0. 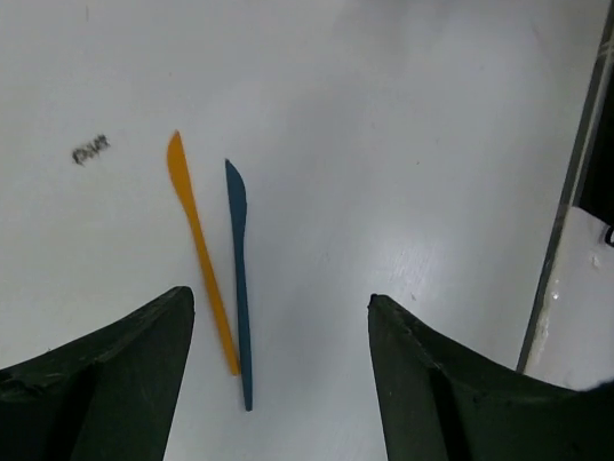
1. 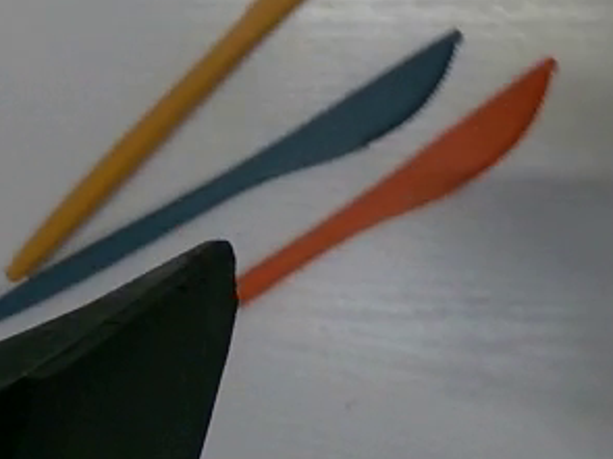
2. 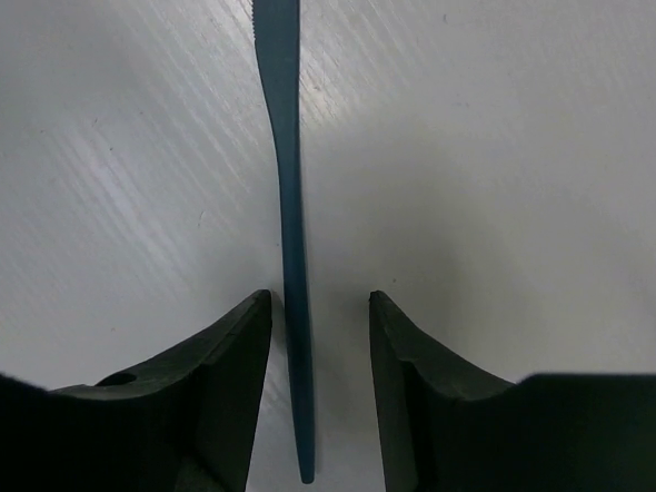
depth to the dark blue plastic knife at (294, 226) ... 0.144m.
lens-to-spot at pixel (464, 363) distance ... 0.085m.
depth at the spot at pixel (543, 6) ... 0.130m.
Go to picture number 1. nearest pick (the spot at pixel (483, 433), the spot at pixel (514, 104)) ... The spot at pixel (514, 104).
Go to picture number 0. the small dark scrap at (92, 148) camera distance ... 0.328m.
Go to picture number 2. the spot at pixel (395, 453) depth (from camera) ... 0.081m.
